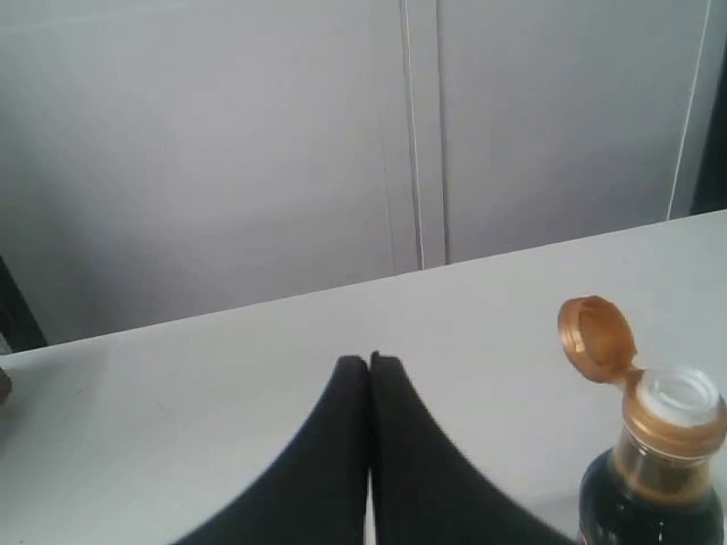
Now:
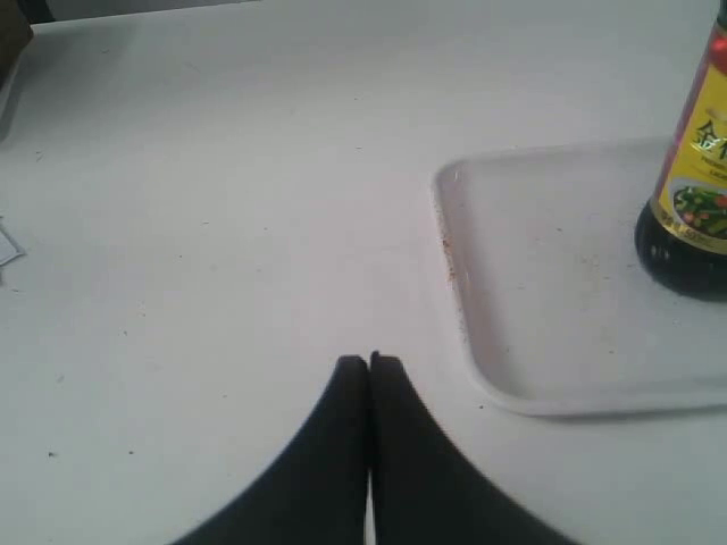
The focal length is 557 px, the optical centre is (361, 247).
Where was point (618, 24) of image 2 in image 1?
[525, 332]
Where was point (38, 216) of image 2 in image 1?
out of view
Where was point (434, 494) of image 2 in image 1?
on the gripper
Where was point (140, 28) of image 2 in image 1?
[112, 357]
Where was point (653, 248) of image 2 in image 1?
out of view
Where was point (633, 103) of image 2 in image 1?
[547, 439]
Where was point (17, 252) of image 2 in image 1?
out of view
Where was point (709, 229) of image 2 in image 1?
out of view
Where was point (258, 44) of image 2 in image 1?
[222, 373]
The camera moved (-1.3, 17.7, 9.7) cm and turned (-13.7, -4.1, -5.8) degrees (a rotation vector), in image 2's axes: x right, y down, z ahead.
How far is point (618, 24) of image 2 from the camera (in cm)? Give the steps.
In image 1: (525, 332)
Lens distortion: small
With the camera's turn undone = (525, 332) rotated by (13.7, 4.1, 5.8) degrees = (564, 217)
Parallax in y = 217 - 24 = 193 px
Pixels from centre = 217 - 247 = -30 px
Depth = (focal length * move down - pixels from centre * move ahead) / parallax = (557 * 17.7 - (-30) * 9.7) / 193 = (9858.9 - (-291)) / 193 = 10149.9 / 193 = 52.6 cm
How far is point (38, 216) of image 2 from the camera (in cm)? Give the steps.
In image 1: out of view, so can't triangulate
Depth by eye ~ 38.2 cm
